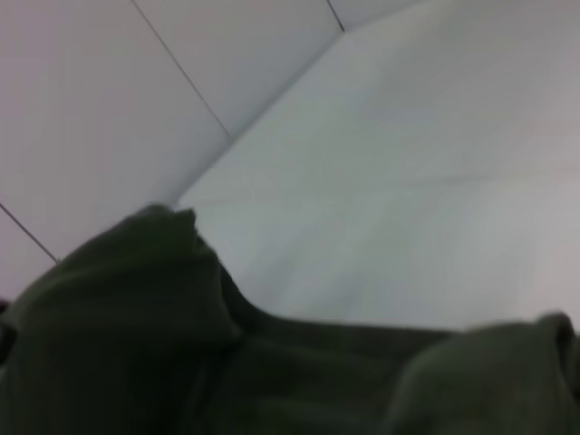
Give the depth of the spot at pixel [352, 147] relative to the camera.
I'd say 72.2 cm.
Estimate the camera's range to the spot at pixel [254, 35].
Estimated at 110.3 cm.
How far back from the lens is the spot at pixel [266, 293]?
55.1 cm.
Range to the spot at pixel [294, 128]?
The camera is 92.0 cm from the spot at pixel [294, 128].
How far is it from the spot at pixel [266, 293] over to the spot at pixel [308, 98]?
Best guess: 54.5 cm.
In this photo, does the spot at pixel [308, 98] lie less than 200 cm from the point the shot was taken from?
Yes.
